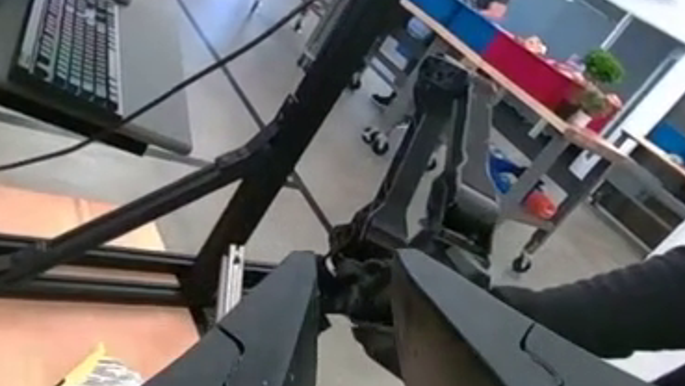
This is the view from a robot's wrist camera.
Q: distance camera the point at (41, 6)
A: 35.1 inches
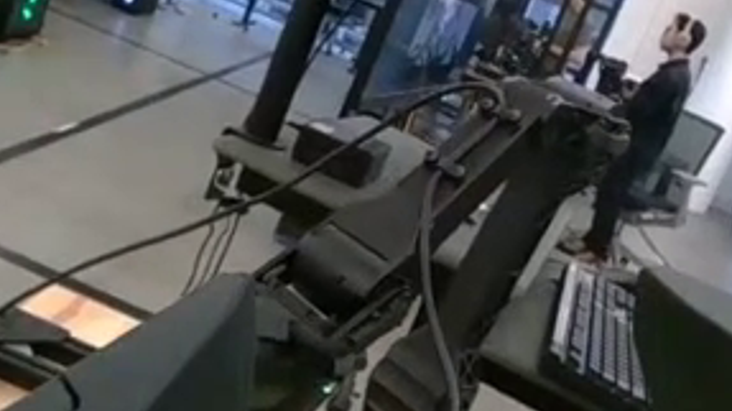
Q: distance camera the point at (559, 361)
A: 38.7 inches
